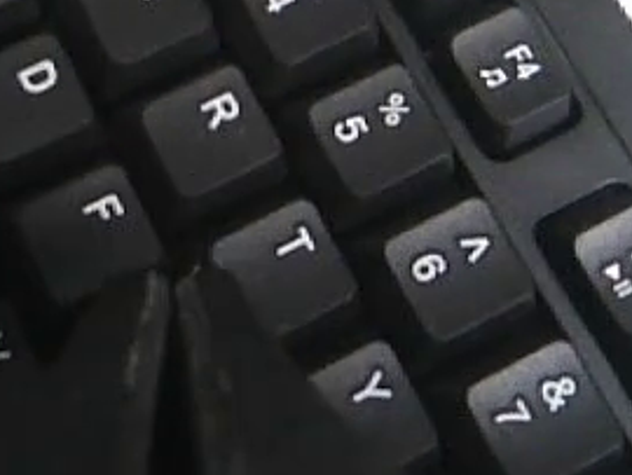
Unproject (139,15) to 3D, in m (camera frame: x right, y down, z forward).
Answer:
(-0.022, -0.028, 0.141)

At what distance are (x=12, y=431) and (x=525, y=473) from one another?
7.3 cm

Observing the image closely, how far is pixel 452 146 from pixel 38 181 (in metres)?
0.05

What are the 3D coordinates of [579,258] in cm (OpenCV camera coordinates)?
(3.1, 0.2, 14.4)

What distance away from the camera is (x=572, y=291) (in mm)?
146

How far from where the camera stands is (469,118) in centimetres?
14.8

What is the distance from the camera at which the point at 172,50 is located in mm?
142

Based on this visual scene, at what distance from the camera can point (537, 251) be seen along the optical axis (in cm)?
14.7

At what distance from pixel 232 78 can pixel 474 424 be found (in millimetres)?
49

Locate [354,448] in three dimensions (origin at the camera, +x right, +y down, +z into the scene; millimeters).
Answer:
(2, 14, 83)

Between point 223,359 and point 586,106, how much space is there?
7.4 cm

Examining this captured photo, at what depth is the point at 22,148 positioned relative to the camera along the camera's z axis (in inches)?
5.37

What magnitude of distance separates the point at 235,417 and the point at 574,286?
69mm

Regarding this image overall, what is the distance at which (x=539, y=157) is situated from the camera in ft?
0.49

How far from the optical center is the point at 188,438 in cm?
9.7

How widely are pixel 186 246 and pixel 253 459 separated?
62 millimetres

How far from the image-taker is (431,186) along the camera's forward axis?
146 mm

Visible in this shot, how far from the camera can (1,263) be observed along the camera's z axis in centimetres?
13.5
